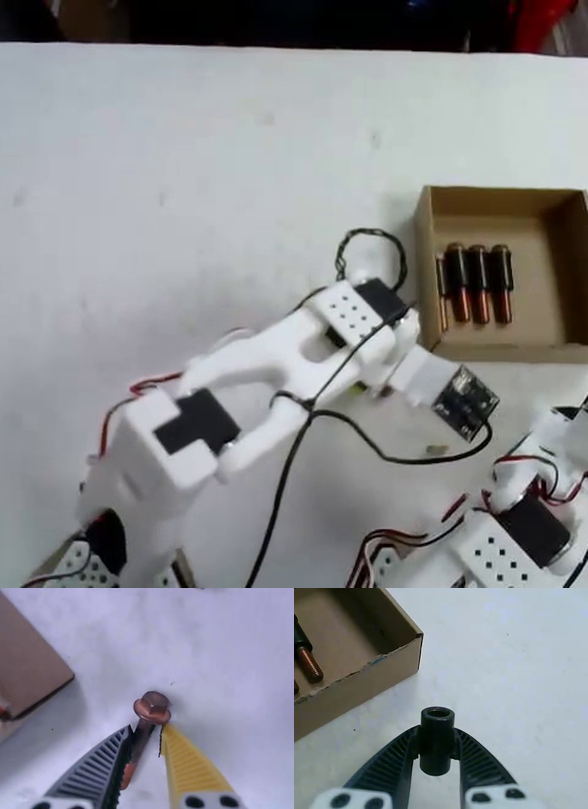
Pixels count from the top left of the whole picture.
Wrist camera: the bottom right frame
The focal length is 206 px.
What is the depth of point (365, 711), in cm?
18.3
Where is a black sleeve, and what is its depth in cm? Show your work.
Location: (437, 719)
Edges: (436, 706), (436, 775)
Span in pixels = 775 - 706 = 69 px
True span ≈ 4.2 cm
Depth = focal length · true span / span in pixels = 206 · 4.2 / 69 = 12.5 cm
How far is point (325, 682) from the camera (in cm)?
18.6
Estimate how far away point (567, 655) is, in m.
0.246
